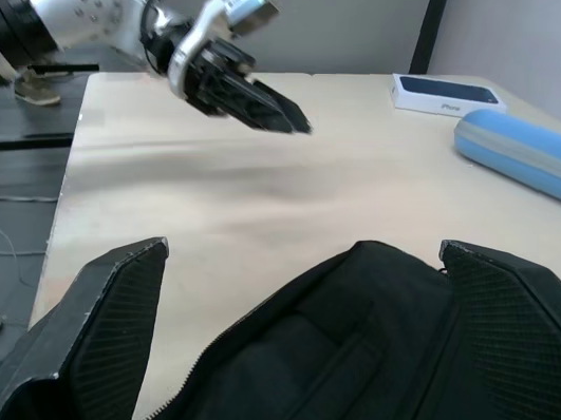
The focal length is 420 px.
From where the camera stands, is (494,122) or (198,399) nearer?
(198,399)

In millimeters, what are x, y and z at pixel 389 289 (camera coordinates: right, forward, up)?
(77, 298, -57)

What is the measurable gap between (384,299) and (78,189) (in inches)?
11.55

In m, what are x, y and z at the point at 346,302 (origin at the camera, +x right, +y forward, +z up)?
(0.044, 0.279, -0.062)

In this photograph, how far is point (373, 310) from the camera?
0.279m

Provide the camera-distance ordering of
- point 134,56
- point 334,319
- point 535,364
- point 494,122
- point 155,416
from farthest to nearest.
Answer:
1. point 494,122
2. point 134,56
3. point 334,319
4. point 155,416
5. point 535,364

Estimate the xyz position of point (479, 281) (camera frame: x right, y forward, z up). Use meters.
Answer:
(0.042, 0.089, -0.015)

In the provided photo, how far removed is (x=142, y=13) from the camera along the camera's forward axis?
36.1 centimetres

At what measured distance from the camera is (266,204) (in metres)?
0.413

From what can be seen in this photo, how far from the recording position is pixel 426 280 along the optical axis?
0.315 meters

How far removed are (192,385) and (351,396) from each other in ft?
0.281

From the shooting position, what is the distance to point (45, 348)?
59mm

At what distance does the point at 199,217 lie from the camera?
383 mm

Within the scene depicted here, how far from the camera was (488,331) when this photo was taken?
0.276 feet

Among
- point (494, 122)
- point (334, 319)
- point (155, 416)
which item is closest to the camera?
point (155, 416)

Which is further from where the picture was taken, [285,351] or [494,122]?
[494,122]

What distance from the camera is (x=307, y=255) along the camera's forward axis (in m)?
0.362

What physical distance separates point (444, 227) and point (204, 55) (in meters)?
0.281

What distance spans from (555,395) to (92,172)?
42.6 centimetres

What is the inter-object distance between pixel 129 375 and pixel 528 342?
0.233 ft

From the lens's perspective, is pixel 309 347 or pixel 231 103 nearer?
pixel 309 347

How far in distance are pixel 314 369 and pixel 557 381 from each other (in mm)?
181

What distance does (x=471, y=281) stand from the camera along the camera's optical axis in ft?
0.302
